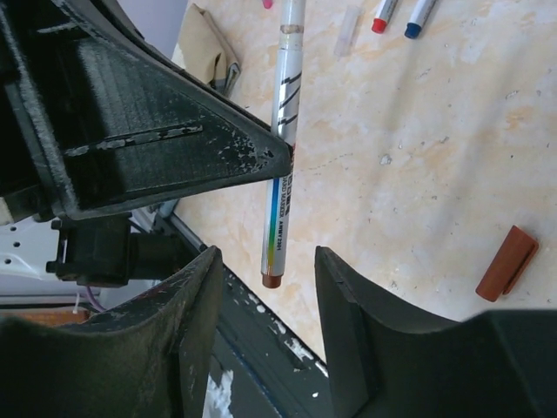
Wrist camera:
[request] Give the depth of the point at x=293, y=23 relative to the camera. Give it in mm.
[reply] 118
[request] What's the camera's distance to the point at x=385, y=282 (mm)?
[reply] 239
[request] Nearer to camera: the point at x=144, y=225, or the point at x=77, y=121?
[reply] point at x=77, y=121
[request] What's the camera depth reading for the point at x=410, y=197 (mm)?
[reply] 234
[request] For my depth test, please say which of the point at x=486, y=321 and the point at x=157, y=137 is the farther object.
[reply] point at x=157, y=137
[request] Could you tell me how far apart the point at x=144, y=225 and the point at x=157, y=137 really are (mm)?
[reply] 470
